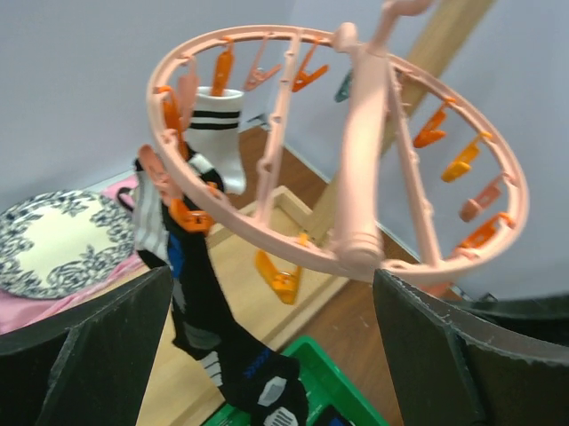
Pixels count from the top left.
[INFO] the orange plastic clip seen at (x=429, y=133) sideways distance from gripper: Right 6.9 inches.
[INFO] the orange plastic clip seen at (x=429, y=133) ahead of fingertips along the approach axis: 10.3 inches.
